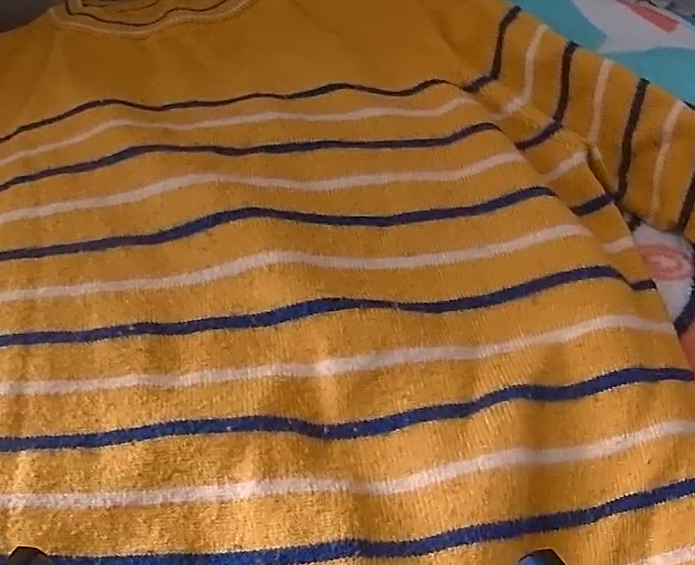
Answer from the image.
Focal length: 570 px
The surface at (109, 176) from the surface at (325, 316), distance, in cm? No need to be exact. 11 centimeters or so.
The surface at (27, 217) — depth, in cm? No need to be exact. 21 centimeters.
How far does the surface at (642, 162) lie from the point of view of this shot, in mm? It's roughly 242 millimeters from the lens.
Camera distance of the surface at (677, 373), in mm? That's 184 millimeters.
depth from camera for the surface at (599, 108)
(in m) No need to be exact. Approximately 0.25 meters.
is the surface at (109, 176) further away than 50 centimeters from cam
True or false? false
